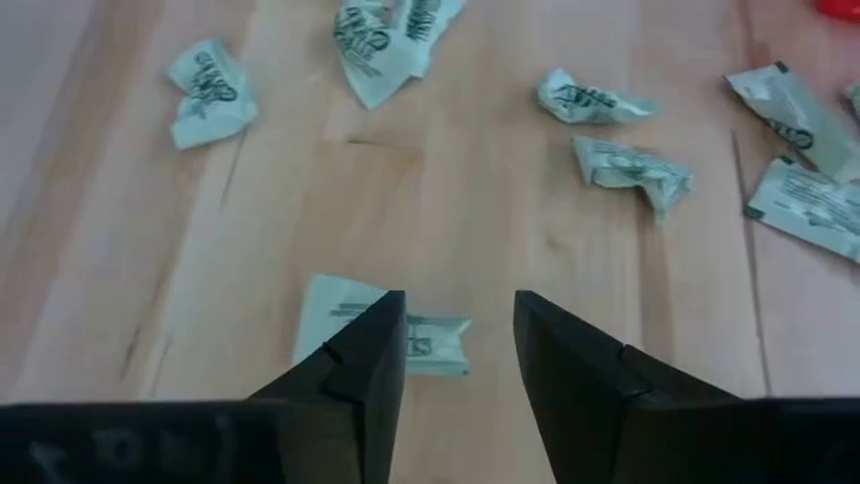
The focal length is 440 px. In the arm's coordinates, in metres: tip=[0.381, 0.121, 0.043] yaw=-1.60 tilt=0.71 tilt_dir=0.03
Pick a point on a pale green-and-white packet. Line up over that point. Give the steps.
Pale green-and-white packet: pixel (620, 167)
Where the gripper would land: (464, 338)
Offset right in the picture ≈ 0.061 m
Offset up in the picture ≈ 0.065 m
Picture right, in the arm's axes = (cos(yaw), sin(yaw)) = (cos(-1.60), sin(-1.60)) = (-0.029, -1.000)
Picture up, in the arm's axes = (-sin(yaw), cos(yaw)) = (1.000, -0.029)
Move = offset right × picture right + offset up × picture up = 0.061 × (-0.029, -1.000) + 0.065 × (1.000, -0.029) = (0.063, -0.063) m
New position = tip + move = (0.381, 0.121) + (0.063, -0.063) = (0.444, 0.058) m
Length of the move = √(0.063² + (-0.063)²) = 0.089 m
Lined up to begin with (within 0.02 m)? 0.089 ≥ 0.02, so no
